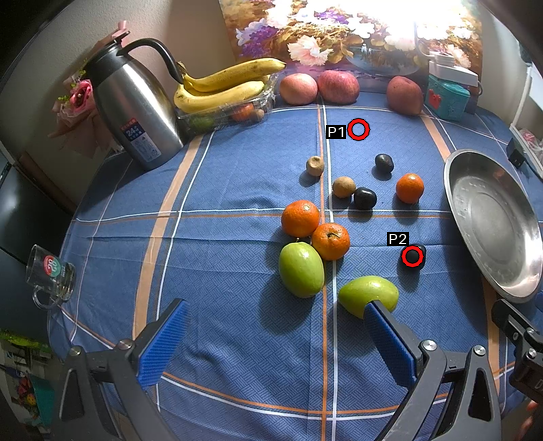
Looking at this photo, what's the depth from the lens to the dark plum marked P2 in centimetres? 17 centimeters
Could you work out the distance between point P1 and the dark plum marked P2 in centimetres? 22 centimeters
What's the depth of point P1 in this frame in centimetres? 28 centimeters
